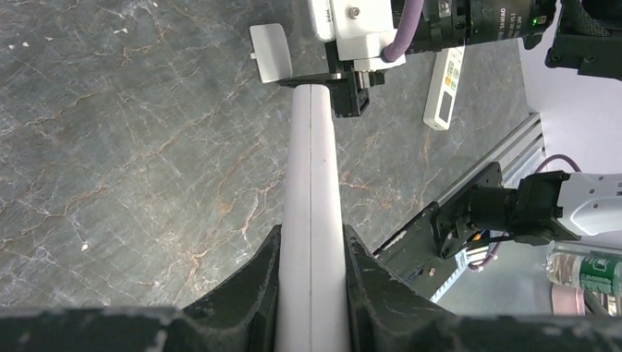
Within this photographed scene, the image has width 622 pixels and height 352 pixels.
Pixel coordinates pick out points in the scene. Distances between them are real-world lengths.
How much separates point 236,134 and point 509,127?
53.5cm

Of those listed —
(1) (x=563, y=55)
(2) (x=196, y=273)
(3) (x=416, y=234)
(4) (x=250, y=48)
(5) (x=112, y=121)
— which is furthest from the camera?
(3) (x=416, y=234)

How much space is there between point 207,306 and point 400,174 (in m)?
0.434

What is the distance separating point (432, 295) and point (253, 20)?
1.357 ft

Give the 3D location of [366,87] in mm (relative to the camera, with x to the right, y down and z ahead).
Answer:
(39, -63, 282)

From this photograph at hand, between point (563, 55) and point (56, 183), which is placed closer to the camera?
point (563, 55)

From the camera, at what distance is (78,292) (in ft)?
0.882

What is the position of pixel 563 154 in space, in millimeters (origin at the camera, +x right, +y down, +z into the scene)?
(492, -41, 763)

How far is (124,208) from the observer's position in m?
0.286

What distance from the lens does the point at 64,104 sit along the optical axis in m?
0.261

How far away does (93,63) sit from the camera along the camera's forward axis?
0.888 ft

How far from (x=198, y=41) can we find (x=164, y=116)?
6.7 centimetres

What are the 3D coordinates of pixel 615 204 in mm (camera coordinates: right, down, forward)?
(322, 30, 412)

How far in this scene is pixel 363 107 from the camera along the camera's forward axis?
0.918 ft

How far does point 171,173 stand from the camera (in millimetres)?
308

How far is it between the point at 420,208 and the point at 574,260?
1.549 feet

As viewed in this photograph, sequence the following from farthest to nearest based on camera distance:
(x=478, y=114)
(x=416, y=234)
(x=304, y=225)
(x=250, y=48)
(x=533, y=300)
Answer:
(x=533, y=300) → (x=478, y=114) → (x=416, y=234) → (x=250, y=48) → (x=304, y=225)

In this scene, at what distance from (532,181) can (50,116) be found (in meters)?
0.516

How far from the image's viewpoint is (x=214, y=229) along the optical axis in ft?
1.089

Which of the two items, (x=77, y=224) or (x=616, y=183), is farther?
(x=616, y=183)

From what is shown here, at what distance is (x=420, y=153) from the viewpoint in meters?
0.513

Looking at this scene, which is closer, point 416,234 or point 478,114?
point 416,234

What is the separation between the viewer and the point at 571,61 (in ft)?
0.776
